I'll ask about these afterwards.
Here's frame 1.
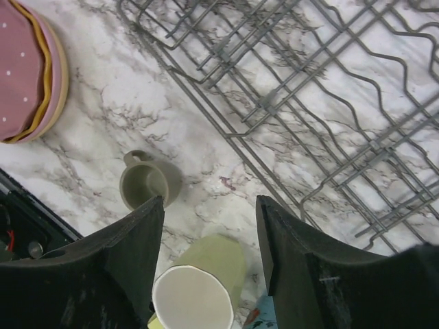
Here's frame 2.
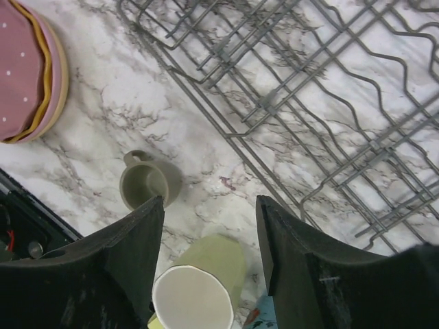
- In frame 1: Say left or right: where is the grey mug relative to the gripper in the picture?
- left
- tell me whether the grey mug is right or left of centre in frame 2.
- left
